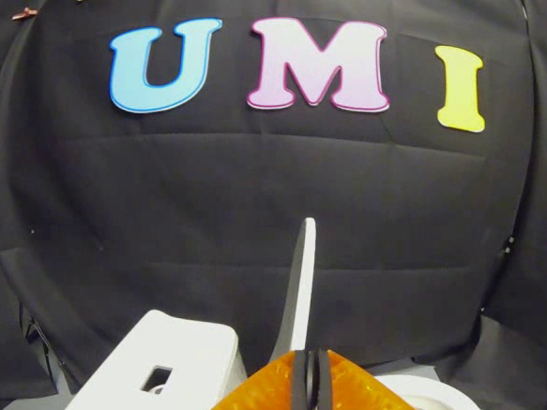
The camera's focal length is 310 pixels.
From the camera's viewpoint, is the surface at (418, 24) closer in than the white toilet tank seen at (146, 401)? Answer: No
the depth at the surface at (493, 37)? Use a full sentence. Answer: From the viewpoint of this photo, the surface at (493, 37) is 64.6 cm away.
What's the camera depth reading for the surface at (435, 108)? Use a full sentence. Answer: Relative to the camera, the surface at (435, 108) sits at a depth of 70.2 cm.
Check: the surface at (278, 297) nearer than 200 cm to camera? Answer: Yes
